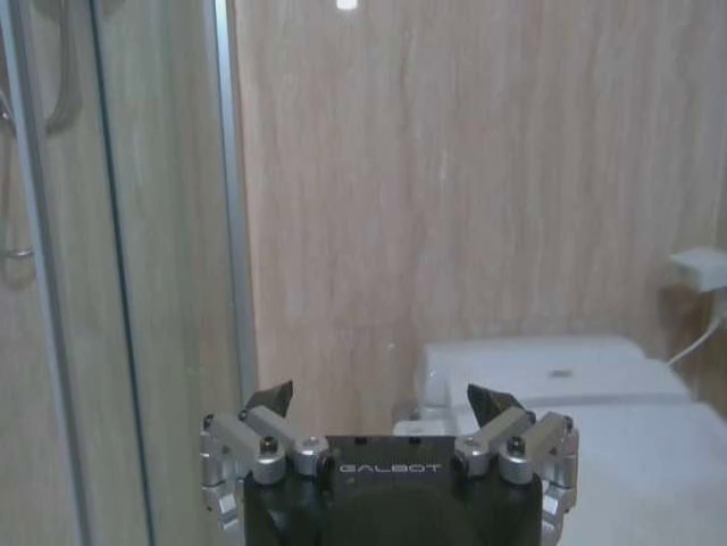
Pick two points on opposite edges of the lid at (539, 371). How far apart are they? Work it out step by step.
Real size ≈ 43.3 cm
Edge pixels: (418, 376), (667, 367)
Apparent size = √((667 − 418)² + (376 − 367)²) = 249 px
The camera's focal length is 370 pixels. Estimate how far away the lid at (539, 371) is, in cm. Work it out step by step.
Depth = focal length × real size ÷ apparent size = 370 × 43.3 ÷ 249 = 64.3 cm
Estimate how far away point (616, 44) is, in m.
0.778
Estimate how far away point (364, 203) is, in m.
0.820
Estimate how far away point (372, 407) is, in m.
0.875
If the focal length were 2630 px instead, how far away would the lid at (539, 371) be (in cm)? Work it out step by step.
Depth = focal length × real size ÷ apparent size = 2630 × 43.3 ÷ 249 = 457.3 cm
